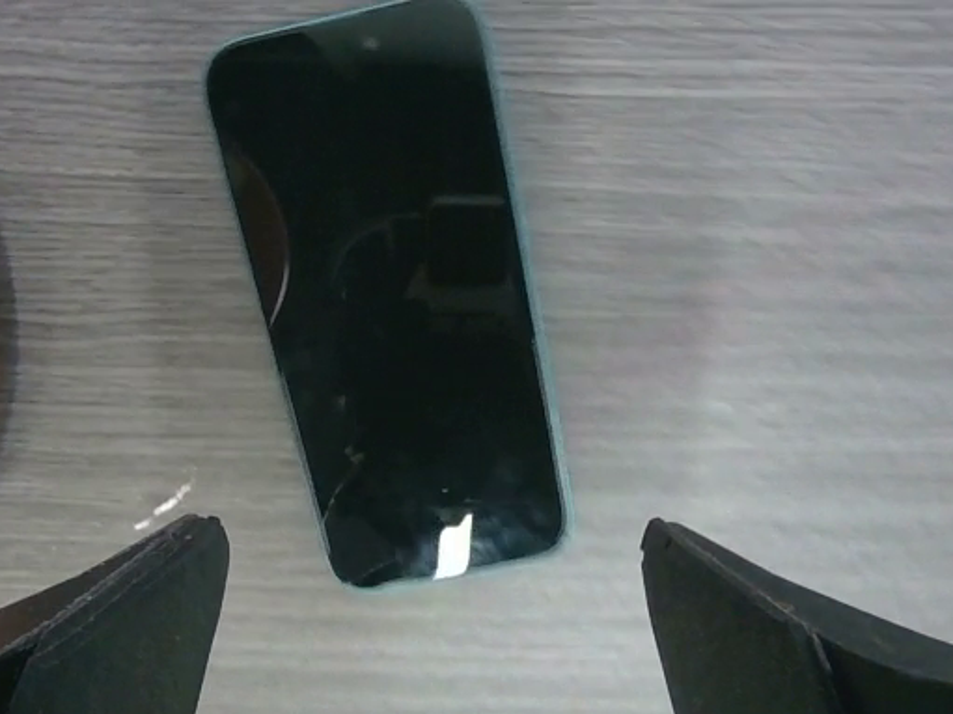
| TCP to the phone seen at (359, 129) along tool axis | 9.4 cm. |
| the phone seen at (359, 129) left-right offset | Left 1.8 cm. |
